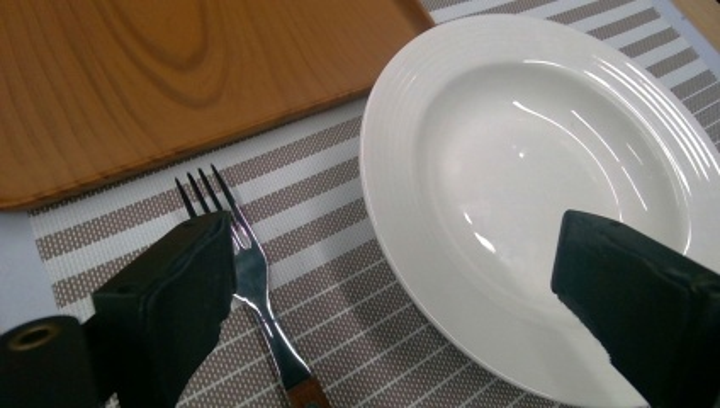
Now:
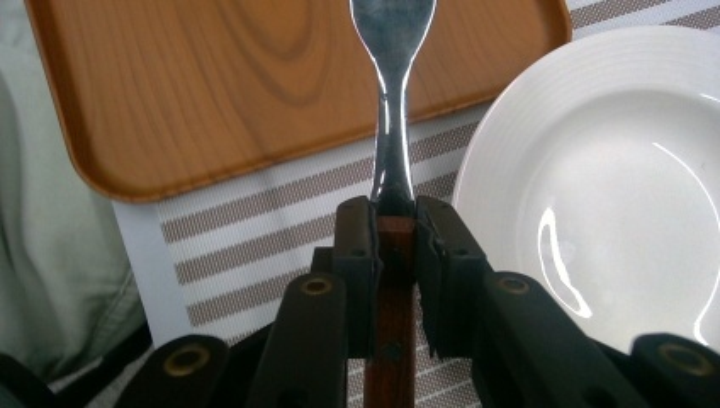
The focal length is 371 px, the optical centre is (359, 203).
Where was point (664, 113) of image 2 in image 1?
[524, 82]
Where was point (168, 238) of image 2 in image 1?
[46, 254]
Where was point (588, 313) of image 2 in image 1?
[519, 264]
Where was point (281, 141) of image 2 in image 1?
[181, 139]
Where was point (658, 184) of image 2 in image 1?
[540, 142]
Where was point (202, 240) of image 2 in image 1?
[91, 250]
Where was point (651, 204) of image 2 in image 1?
[541, 159]
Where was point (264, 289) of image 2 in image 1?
hidden
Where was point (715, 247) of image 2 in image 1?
[602, 186]
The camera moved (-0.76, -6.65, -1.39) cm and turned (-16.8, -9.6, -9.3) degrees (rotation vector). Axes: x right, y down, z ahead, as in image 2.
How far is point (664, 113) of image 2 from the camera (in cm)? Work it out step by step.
Match in image 1: (524, 82)
Lens distortion: small
Corrected for the turn = (524, 82) rotated by (16.8, 9.6, 9.3) degrees = (673, -34)
Parallax in y = -34 − 113 = -147 px
Pixels from centre = -34 − 203 = -237 px
Depth = (focal length × move down − pixels from centre × move ahead) ÷ parallax = (371 × (-6.65) − (-237) × (-1.39)) ÷ (-147) = (-2467.15 − 329.43) ÷ (-147) = -2796.58 ÷ (-147) = 19.0 cm
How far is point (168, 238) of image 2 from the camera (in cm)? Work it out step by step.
Match in image 1: (46, 254)
Lens distortion: small
Corrected for the turn = (46, 254) rotated by (16.8, 9.6, 9.3) degrees = (140, 103)
Parallax in y = 103 − 238 = -135 px
Pixels from centre = 103 − 203 = -100 px
Depth = (focal length × move down − pixels from centre × move ahead) ÷ parallax = (371 × (-6.65) − (-100) × (-1.39)) ÷ (-135) = (-2467.15 − 139) ÷ (-135) = -2606.15 ÷ (-135) = 19.3 cm
